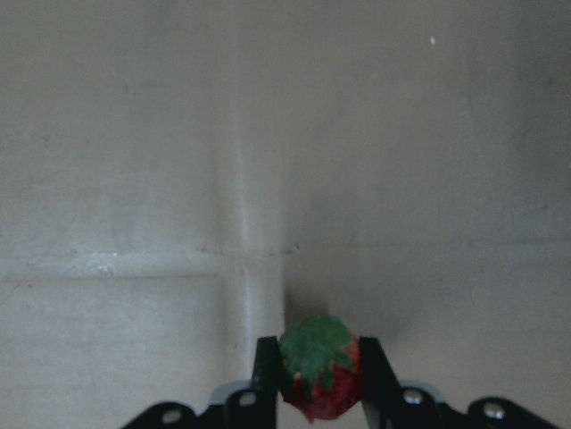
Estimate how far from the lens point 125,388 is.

17.1 centimeters

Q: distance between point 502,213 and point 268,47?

11.0 centimeters

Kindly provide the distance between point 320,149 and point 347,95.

2.2 centimeters

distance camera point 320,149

15.8 centimeters

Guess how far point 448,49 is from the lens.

15.3 centimeters

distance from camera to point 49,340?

16.8 centimeters

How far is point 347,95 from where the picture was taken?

15.5 centimeters

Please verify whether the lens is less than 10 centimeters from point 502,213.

No

